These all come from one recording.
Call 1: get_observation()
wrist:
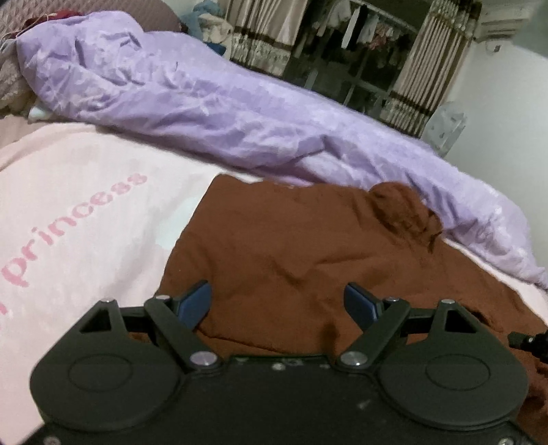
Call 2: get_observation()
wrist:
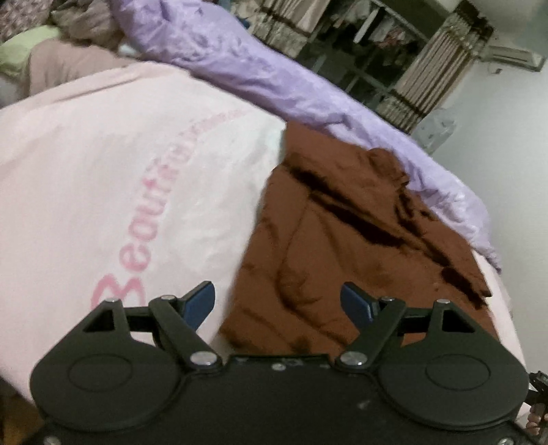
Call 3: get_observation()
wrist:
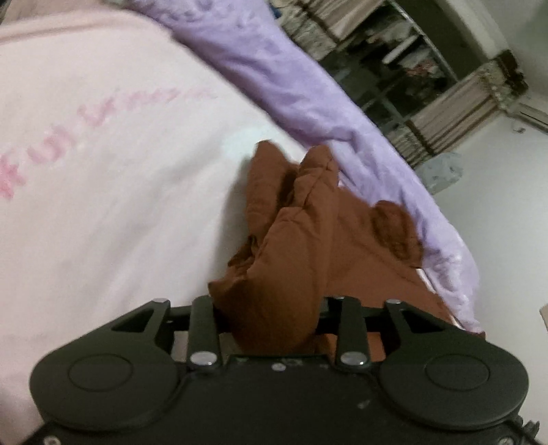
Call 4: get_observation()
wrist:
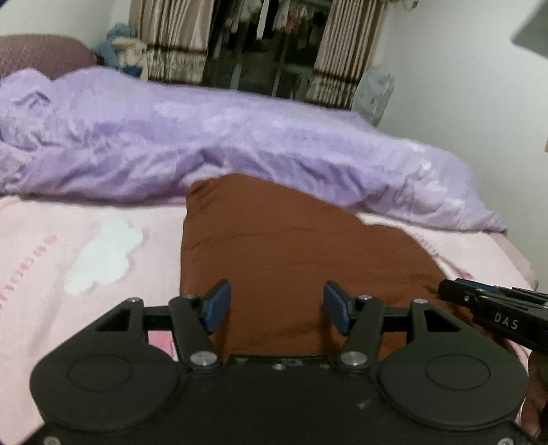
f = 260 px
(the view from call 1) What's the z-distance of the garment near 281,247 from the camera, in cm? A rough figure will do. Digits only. 21
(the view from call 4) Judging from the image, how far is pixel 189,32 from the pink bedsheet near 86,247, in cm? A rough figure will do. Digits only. 211
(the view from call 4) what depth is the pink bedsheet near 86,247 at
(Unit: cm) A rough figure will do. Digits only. 26
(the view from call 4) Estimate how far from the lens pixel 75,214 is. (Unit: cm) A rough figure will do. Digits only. 30
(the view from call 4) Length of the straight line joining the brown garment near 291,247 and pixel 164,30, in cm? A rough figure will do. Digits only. 223
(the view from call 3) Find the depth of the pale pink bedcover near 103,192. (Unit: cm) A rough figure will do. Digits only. 14
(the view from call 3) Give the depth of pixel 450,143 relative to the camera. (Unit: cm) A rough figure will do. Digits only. 208
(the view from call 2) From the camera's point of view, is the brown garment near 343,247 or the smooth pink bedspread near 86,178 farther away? brown garment
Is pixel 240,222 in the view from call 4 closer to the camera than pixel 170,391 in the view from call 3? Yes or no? No.
